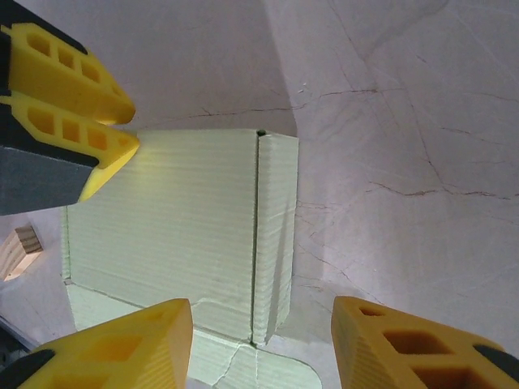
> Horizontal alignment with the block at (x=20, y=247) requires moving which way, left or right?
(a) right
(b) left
b
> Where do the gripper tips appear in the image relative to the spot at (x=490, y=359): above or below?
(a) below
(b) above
b
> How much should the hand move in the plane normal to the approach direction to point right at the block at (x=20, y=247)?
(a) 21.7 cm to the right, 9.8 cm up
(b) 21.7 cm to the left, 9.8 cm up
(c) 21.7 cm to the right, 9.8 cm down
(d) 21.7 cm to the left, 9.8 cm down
d
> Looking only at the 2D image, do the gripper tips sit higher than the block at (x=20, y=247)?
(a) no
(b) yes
a
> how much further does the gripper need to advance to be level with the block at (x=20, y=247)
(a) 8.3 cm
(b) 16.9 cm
b
